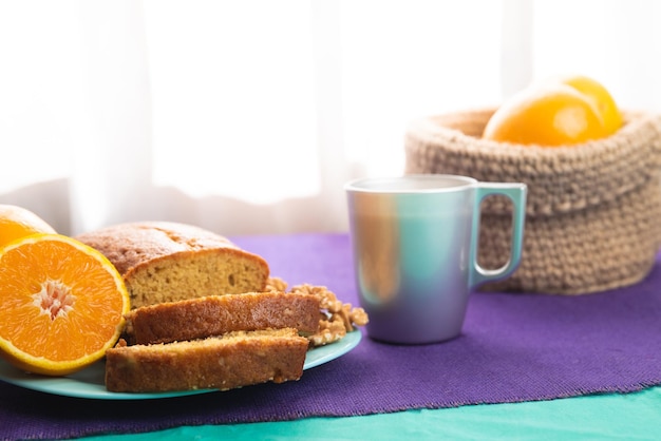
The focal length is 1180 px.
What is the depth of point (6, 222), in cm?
59.1
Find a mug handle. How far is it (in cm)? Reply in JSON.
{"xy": [516, 231], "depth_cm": 66.7}
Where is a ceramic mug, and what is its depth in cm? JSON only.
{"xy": [422, 252], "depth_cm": 62.7}
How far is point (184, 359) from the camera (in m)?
0.52
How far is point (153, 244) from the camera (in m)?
0.61
